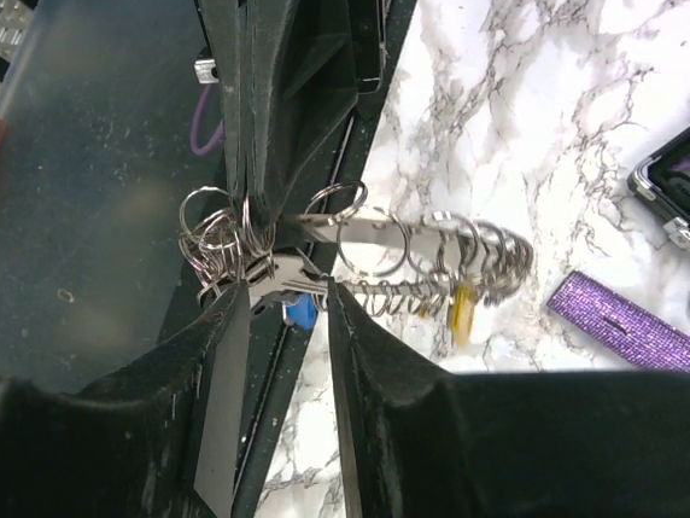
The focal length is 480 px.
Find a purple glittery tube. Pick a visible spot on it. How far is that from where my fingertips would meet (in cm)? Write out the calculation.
Where the fingertips would meet: at (287, 293), depth ≈ 14.9 cm
Purple glittery tube: at (635, 333), depth ≈ 32.9 cm
Forward = object depth - fingertip depth = 32.9 - 14.9 = 18.0 cm
Right of the fingertips ≈ 23.7 cm
Down from the fingertips ≈ 5.3 cm
Distance = √(forward² + right² + down²) = √(18.0² + 23.7² + 5.3²) = 30.2 cm
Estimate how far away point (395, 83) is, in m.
0.475
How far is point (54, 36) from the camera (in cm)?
64.6
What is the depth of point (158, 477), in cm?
6.1
